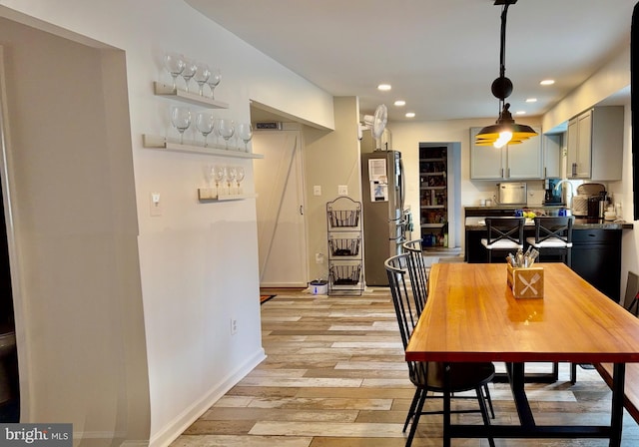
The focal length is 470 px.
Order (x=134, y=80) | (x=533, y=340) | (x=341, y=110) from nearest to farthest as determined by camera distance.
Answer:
(x=533, y=340)
(x=134, y=80)
(x=341, y=110)

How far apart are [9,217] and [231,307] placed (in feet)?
4.55

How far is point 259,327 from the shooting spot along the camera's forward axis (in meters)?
3.59

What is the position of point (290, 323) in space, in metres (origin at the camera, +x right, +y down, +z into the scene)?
(-0.29, 0.97, 4.53)

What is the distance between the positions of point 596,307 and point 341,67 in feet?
9.67

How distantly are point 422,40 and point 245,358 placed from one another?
2.63 meters

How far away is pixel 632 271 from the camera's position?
14.7ft

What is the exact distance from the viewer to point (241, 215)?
10.8 feet

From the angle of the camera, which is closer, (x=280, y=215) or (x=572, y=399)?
(x=572, y=399)

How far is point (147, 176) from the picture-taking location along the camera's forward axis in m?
2.28

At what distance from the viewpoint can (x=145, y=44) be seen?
2297 mm

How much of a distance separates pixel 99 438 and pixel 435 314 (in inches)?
69.7

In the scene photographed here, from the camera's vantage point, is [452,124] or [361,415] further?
[452,124]

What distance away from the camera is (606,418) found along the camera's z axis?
2518mm

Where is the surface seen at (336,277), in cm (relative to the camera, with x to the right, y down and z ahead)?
(22, 70, 600)

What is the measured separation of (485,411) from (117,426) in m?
1.79

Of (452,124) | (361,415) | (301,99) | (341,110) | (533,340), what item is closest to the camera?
(533,340)

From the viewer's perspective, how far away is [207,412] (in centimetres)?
276

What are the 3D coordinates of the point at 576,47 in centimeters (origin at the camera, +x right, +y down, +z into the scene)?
(200, -137, 364)

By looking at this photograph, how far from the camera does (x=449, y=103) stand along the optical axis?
20.1ft

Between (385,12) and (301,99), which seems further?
(301,99)

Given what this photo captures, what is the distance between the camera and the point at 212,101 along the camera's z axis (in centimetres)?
268

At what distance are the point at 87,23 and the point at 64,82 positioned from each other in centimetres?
44
